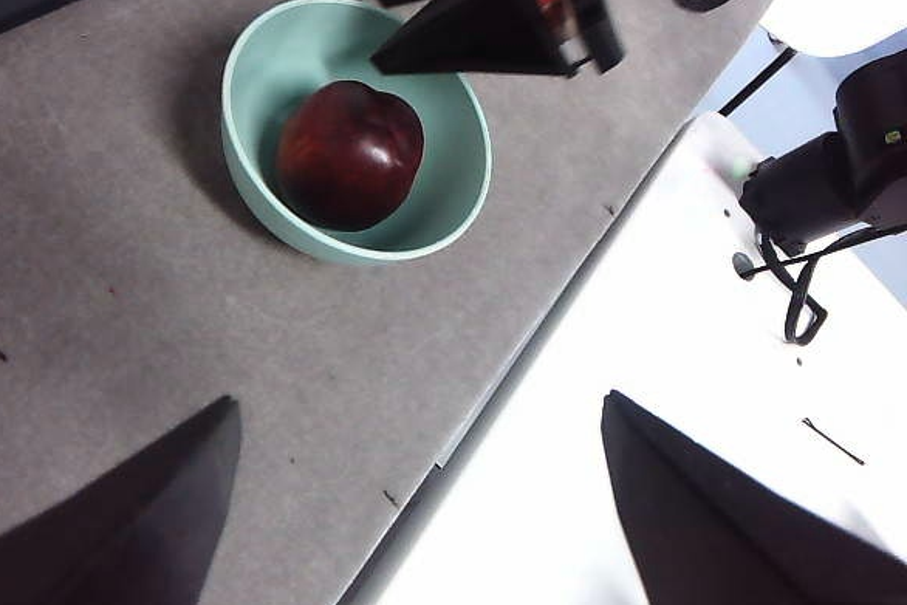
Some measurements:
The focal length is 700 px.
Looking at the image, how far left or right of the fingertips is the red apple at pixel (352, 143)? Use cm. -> left: 3.0 cm
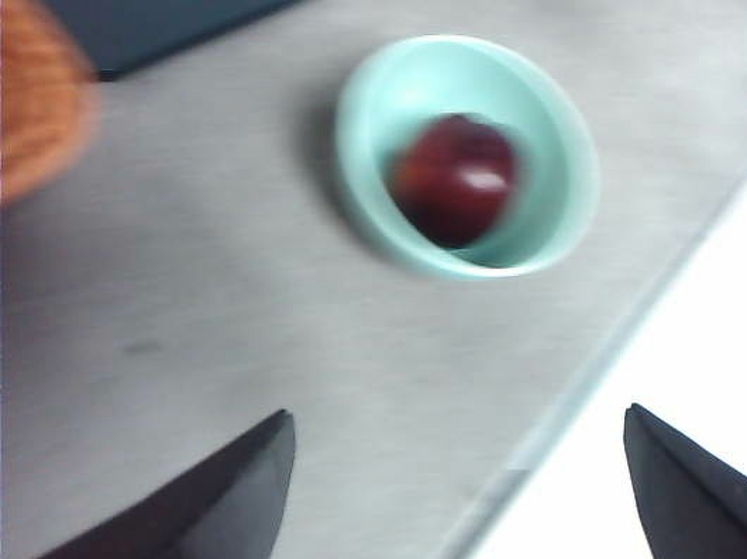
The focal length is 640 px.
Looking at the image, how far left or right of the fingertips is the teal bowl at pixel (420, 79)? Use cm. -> left: 2.1 cm
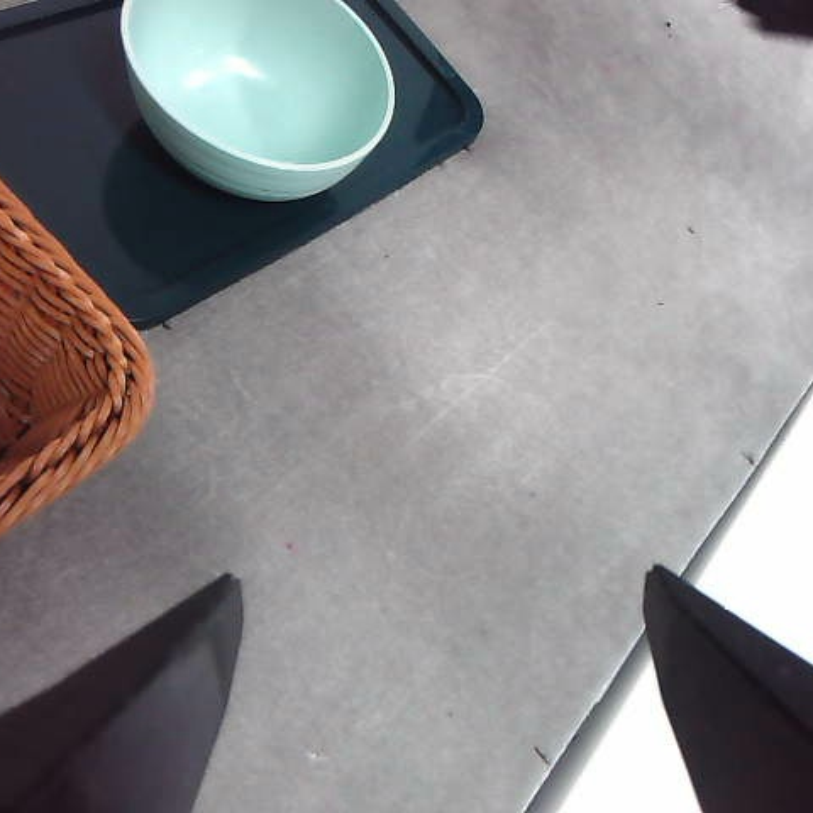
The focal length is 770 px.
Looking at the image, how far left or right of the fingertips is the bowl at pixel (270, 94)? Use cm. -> left: 9.2 cm
